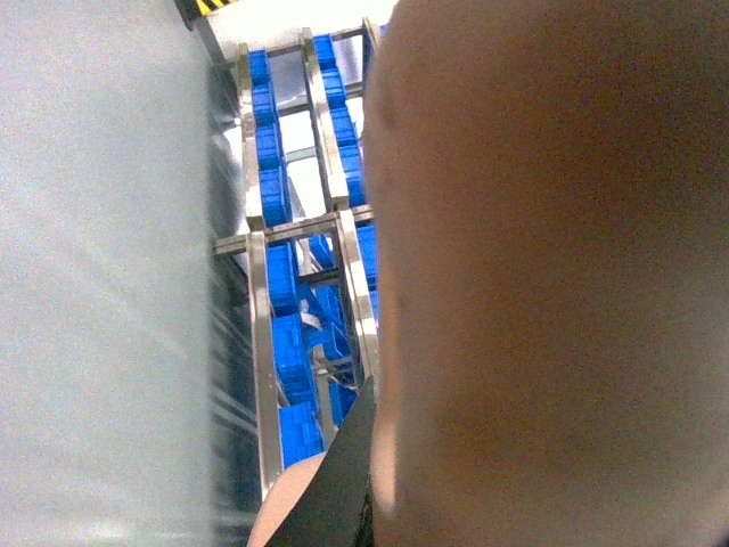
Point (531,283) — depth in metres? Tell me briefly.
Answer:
0.05 metres or so.
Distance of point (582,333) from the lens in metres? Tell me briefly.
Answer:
Point (582,333) sits about 0.05 metres away.
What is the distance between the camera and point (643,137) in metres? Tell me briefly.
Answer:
0.04 metres or so.
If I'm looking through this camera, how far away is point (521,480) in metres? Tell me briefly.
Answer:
Around 0.05 metres.
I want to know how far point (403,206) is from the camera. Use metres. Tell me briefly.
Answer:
0.05 metres or so.
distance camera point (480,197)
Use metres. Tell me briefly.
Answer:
It's roughly 0.05 metres from the lens.
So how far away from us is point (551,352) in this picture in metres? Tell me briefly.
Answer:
Around 0.05 metres.
